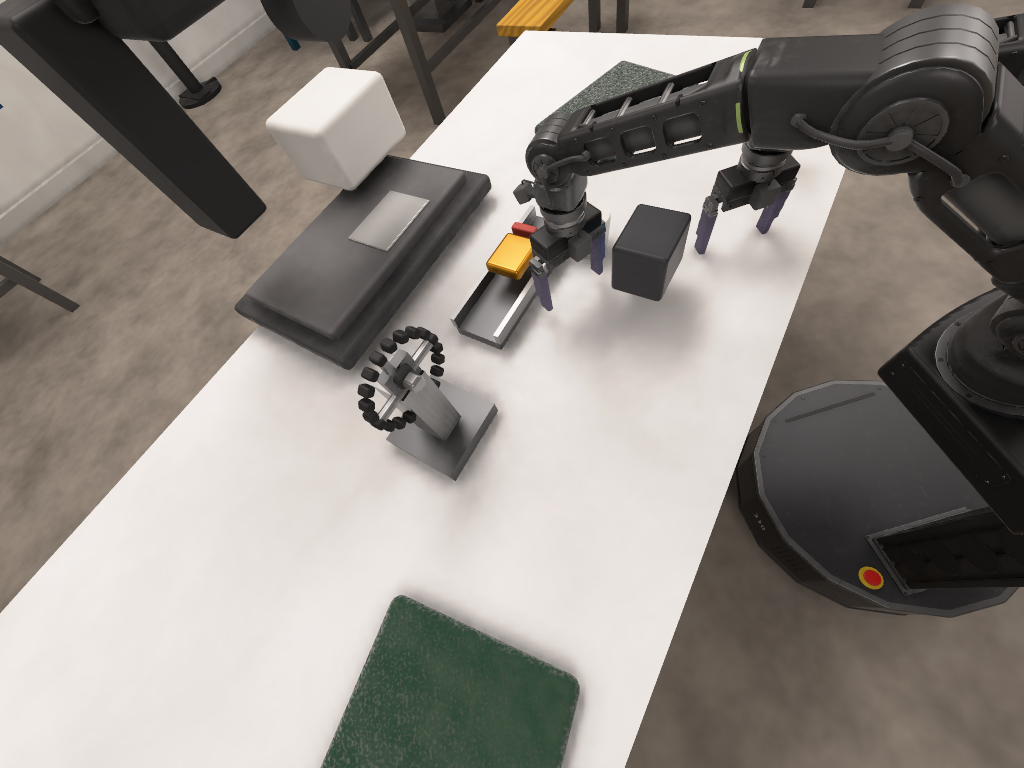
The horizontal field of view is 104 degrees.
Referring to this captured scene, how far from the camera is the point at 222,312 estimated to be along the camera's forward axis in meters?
2.226

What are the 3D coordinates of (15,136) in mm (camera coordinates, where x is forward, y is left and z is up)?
(3033, 3744, 1867)

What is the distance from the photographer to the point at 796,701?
1.045m

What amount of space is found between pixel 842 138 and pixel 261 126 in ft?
13.278

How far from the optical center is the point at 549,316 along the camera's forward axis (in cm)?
77.8

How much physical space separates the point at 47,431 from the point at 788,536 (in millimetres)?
3269

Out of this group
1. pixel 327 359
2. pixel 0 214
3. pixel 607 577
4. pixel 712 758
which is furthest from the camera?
pixel 0 214

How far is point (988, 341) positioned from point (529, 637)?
0.675 meters

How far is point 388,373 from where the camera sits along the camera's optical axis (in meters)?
0.492

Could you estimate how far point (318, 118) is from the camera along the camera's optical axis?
31.79 inches

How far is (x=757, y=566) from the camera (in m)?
1.196

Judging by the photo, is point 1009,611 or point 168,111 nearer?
point 168,111

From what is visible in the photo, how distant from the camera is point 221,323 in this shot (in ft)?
7.170

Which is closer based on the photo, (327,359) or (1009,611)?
(327,359)

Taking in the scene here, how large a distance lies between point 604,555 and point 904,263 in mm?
1825

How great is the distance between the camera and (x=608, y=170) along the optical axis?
0.481 meters

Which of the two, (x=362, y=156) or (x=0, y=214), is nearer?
(x=362, y=156)

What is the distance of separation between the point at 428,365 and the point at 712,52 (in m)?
1.124

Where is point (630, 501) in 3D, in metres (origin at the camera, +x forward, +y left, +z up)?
(0.595, -0.175, -0.174)

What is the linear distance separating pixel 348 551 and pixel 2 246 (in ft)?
15.226

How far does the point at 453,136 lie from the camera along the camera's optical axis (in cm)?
112.8

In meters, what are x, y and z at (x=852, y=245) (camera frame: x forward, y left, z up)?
(1.623, -1.374, 0.559)

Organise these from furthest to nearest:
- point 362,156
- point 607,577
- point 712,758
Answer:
point 712,758 > point 362,156 > point 607,577
